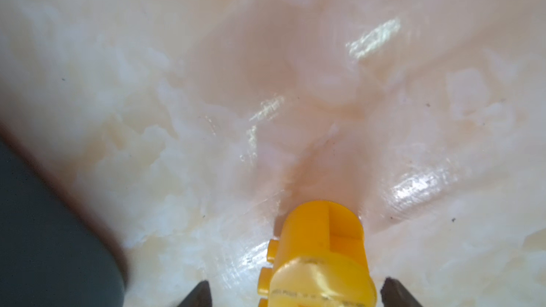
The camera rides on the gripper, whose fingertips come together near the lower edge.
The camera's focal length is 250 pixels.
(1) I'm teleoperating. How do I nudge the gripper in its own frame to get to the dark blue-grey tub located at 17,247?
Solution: Left: 104 millimetres, then up: 16 millimetres, then forward: 8 millimetres
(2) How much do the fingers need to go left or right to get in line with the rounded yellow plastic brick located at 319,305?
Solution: Right: 9 millimetres
